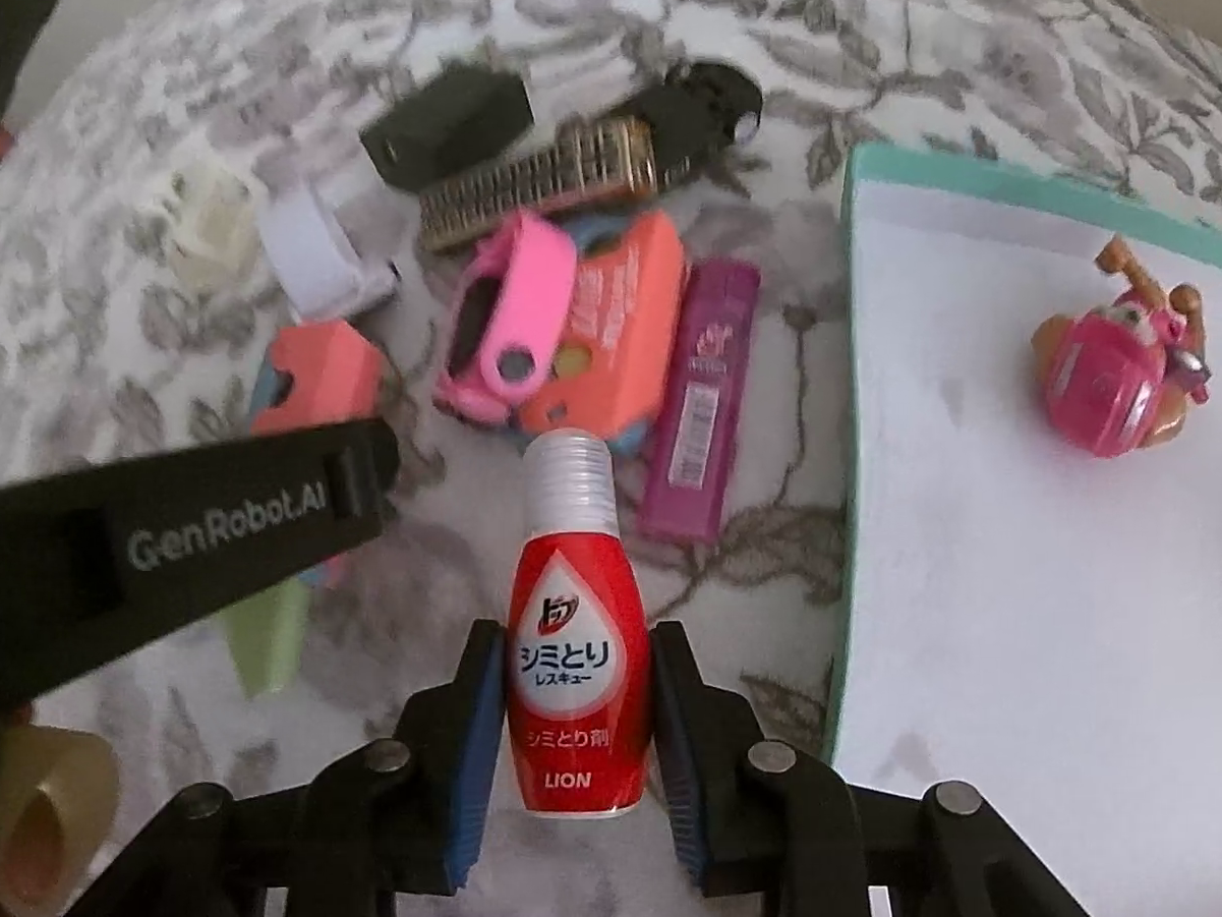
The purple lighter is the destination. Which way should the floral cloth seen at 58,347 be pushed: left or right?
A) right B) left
A) right
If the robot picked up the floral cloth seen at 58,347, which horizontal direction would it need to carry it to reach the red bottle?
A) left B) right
B) right
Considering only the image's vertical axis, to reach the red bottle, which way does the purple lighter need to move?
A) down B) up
A) down
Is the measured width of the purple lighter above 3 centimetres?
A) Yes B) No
B) No
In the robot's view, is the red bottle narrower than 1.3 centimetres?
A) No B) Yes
A) No
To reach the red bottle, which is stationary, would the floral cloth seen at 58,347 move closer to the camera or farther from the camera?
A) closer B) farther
A) closer
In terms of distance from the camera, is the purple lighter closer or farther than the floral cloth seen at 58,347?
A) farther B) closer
B) closer
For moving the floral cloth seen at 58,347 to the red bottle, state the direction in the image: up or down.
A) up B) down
B) down
